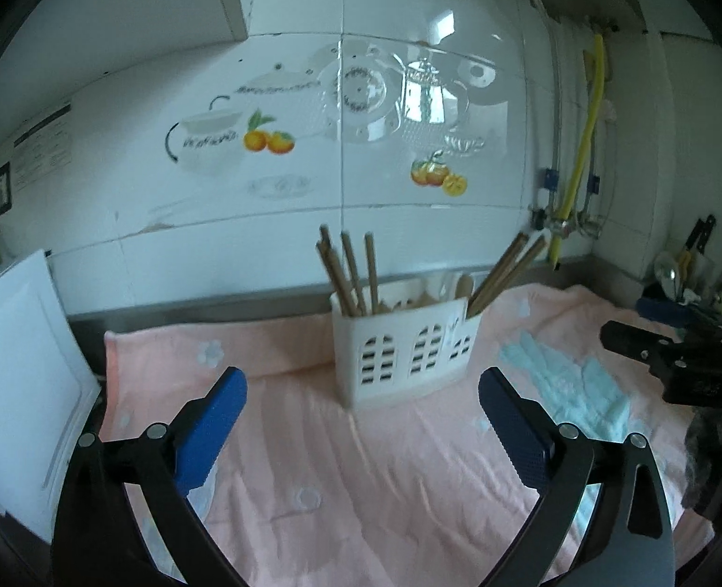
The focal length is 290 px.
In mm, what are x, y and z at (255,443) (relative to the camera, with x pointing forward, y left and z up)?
(290, 123, -176)

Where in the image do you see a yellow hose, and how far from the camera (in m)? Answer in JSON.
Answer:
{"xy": [585, 148], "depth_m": 0.368}

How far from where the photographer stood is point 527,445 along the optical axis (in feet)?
0.217

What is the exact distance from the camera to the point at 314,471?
0.264 meters

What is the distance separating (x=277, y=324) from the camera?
381mm

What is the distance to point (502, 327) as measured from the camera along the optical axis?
49.9cm

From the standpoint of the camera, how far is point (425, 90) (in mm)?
328

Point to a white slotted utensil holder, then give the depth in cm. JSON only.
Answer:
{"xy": [404, 355], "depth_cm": 32.3}

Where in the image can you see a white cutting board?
(26,384)

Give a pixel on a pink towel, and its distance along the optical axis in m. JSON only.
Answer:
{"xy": [360, 477], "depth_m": 0.259}

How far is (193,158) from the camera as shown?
29.1cm

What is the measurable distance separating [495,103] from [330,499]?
58.1 centimetres

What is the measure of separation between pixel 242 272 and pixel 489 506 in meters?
0.417

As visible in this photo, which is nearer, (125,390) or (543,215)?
(125,390)

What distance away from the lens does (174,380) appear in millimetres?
352

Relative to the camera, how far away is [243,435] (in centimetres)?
29.8

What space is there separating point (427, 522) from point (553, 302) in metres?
0.498

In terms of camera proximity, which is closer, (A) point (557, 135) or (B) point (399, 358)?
(B) point (399, 358)

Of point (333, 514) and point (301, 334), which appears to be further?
point (301, 334)

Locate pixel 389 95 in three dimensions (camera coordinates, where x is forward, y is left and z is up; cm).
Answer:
(32.1, -3.7, 26.6)

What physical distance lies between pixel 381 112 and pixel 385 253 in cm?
20.3
